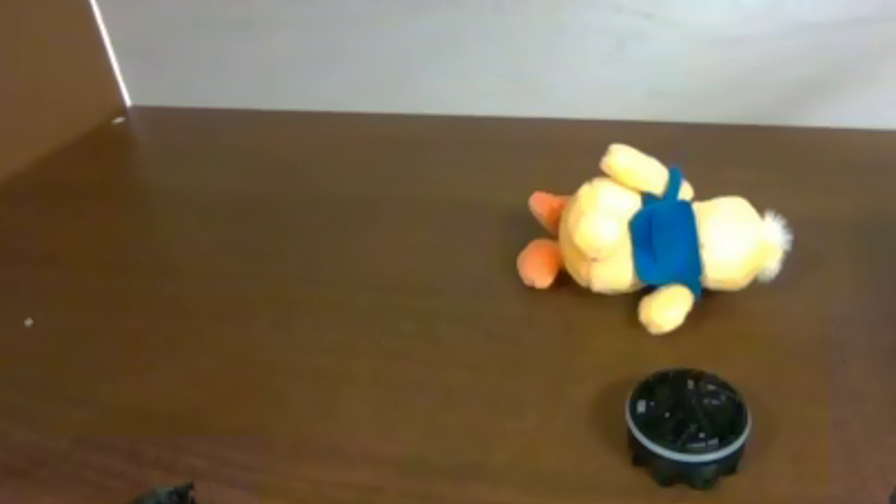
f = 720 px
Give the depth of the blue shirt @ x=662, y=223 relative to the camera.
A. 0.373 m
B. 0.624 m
A.

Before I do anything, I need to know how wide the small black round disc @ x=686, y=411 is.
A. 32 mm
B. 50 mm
B.

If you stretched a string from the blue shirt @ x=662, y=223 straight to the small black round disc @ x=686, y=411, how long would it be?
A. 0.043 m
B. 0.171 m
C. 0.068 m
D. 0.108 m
D.

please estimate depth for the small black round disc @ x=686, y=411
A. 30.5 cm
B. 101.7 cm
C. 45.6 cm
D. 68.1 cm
A.

